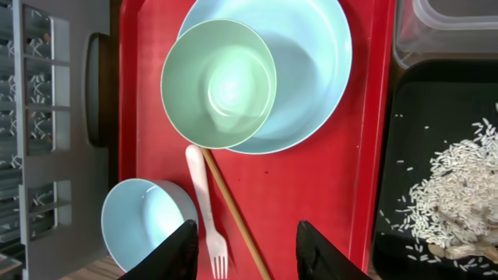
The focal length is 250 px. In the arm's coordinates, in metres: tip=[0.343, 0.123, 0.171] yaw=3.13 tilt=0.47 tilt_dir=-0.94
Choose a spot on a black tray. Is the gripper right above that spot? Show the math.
Black tray: pixel (445, 98)
Going straight down, the gripper lands at: (297, 164)
Error right in the picture ~ 0.127 m
Error up in the picture ~ 0.065 m
Picture right, in the arm's axes = (cos(yaw), sin(yaw)) = (cos(3.13), sin(3.13)) = (-1.000, 0.012)
Picture up, in the arm's axes = (-sin(yaw), cos(yaw)) = (-0.012, -1.000)
Move = error right * picture right + error up * picture up = 0.127 * (-1.000, 0.012) + 0.065 * (-0.012, -1.000) = (-0.128, -0.063) m
Goal = tip + move = (0.343, 0.123) + (-0.128, -0.063) = (0.215, 0.060) m
Length of the move = sqrt((-0.128)**2 + (-0.063)**2) = 0.143 m
Lined up (within 0.02 m)? 0.143 >= 0.02, so no
